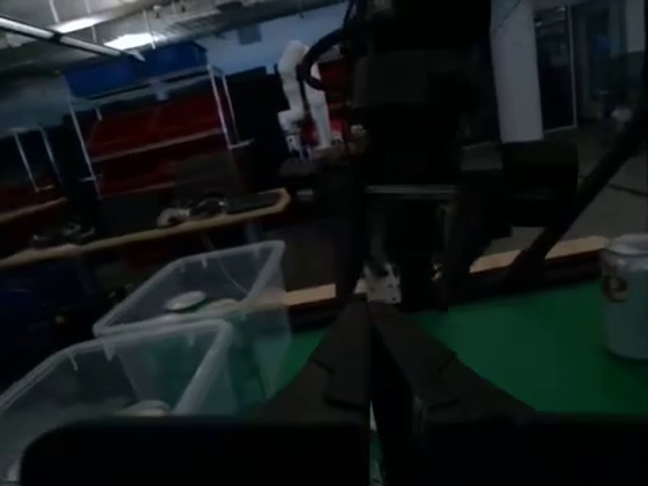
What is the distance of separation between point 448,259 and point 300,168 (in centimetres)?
11.7

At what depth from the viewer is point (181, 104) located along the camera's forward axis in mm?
3394

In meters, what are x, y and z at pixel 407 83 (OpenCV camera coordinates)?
(0.045, -0.087, 0.239)

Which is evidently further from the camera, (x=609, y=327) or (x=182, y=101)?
(x=182, y=101)

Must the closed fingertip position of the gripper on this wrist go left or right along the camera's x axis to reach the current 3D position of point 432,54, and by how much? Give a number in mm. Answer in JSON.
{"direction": "right", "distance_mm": 50}

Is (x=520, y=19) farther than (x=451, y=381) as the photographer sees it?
Yes

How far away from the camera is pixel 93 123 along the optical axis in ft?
11.86

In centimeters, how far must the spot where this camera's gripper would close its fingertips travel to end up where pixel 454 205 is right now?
16.8

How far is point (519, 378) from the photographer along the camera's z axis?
0.47m

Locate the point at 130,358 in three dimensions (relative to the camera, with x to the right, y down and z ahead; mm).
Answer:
(-197, 117, 440)

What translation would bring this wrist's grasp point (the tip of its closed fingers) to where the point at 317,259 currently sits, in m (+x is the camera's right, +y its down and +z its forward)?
(-0.057, 0.111, 3.254)

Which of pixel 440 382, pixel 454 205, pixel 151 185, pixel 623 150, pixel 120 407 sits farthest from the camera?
pixel 151 185

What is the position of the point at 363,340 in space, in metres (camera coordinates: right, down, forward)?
(0.007, 0.018, 0.082)

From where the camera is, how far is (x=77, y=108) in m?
3.62

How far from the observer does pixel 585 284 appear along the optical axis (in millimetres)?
638

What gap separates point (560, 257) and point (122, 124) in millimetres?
3487

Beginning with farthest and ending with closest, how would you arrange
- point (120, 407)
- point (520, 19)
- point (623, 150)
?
1. point (520, 19)
2. point (623, 150)
3. point (120, 407)

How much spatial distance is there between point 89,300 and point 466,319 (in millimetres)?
2289

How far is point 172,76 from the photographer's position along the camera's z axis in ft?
11.58

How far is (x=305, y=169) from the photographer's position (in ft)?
0.98

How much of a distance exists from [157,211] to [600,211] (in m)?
3.11

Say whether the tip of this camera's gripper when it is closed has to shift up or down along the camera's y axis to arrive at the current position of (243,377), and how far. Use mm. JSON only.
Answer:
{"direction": "down", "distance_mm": 131}

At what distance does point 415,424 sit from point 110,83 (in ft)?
13.57

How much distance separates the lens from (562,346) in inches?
20.00

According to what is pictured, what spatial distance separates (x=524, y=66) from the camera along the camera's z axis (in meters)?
4.84

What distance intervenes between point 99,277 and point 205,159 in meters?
1.10

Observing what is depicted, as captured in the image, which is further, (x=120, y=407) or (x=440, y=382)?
(x=120, y=407)
